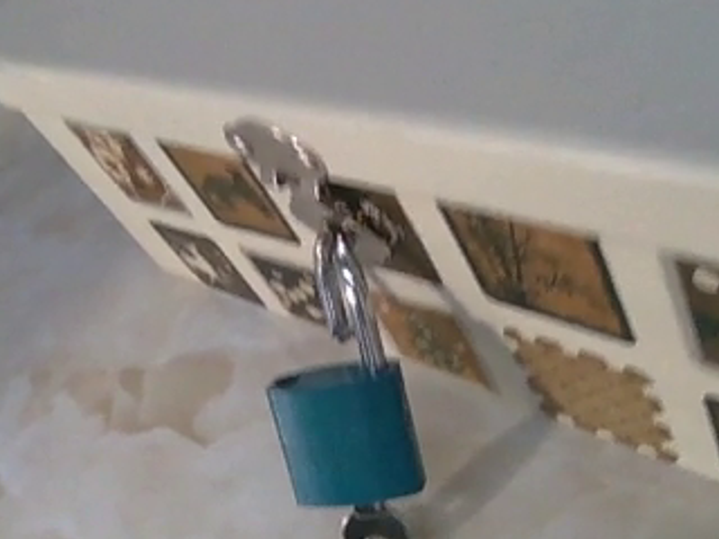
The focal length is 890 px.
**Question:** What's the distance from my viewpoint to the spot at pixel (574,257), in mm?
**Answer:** Approx. 121 millimetres

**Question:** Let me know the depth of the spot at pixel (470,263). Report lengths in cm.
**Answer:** Approx. 14.2 centimetres

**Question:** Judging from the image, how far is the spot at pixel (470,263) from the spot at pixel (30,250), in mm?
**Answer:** Approx. 213 millimetres

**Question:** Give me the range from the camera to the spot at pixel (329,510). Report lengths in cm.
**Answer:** Approx. 18.3 centimetres

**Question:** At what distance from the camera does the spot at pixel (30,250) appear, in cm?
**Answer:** Approx. 30.8 centimetres

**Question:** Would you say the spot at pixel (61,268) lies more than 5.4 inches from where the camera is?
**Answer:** Yes

